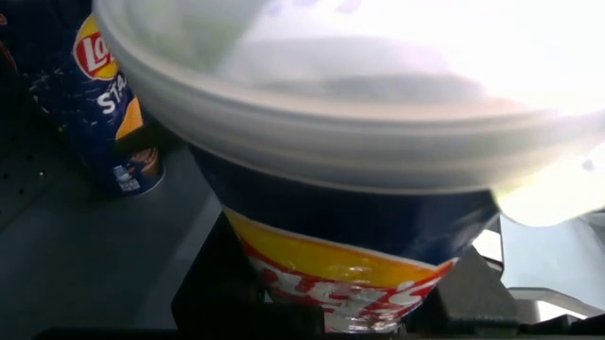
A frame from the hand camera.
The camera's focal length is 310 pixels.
| range to the surface at x=109, y=222 | 11.5 inches |
| the surface at x=33, y=142 distance from lens | 11.3 inches |
| the surface at x=98, y=59 z-depth | 8.6 inches |
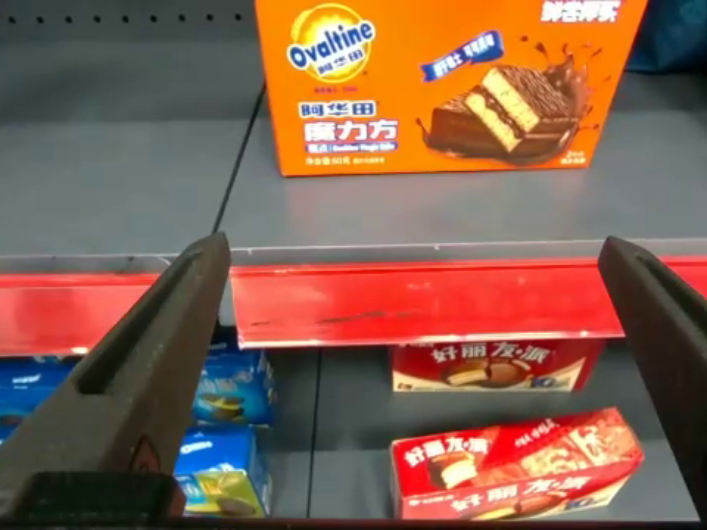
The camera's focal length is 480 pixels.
| range to the surface at x=417, y=331 | 8.8 inches |
| the surface at x=203, y=111 distance from lens | 12.9 inches |
| the surface at x=329, y=84 z-depth | 8.9 inches |
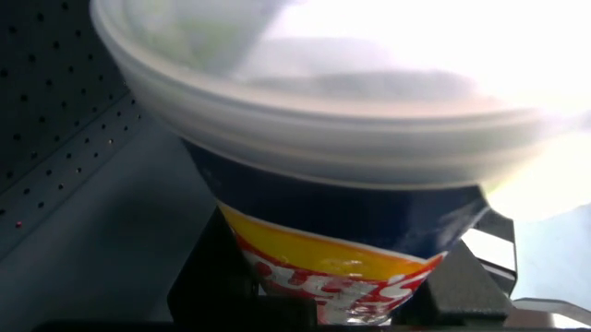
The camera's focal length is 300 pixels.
| range to the surface at x=68, y=304 | 9.9 inches |
| the surface at x=150, y=306 distance from lens | 10.3 inches |
| the surface at x=49, y=102 z-depth | 11.0 inches |
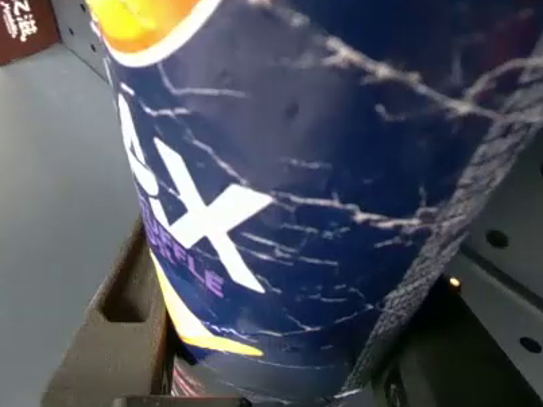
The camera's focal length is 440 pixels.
| range to the surface at x=70, y=262 | 7.4 inches |
| the surface at x=90, y=72 distance from lens | 10.5 inches |
| the surface at x=4, y=285 z-depth | 7.0 inches |
